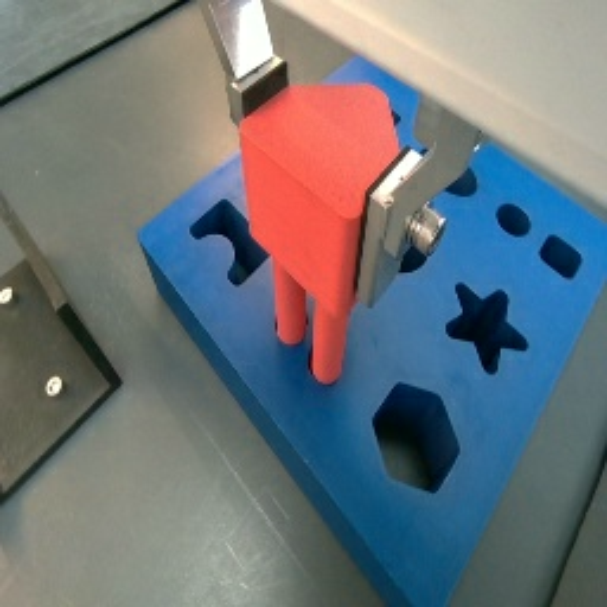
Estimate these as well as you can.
How far is the surface at <537, 470> located from the surface at <285, 143>? Use a full sentence.
Measured point to point, the surface at <537, 470> and the surface at <285, 143> are 8 inches apart.

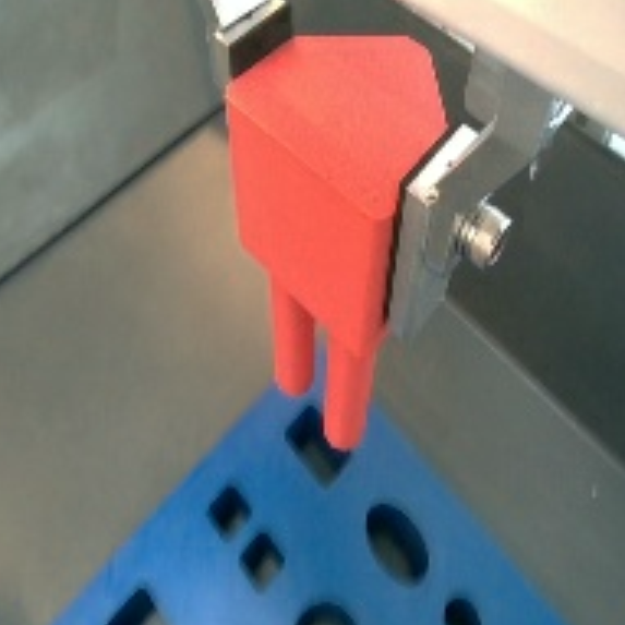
How far is the surface at <119, 361> located from the surface at <211, 525>? Use a full sentence.
Measured point to point, the surface at <119, 361> and the surface at <211, 525> are 6 inches apart.

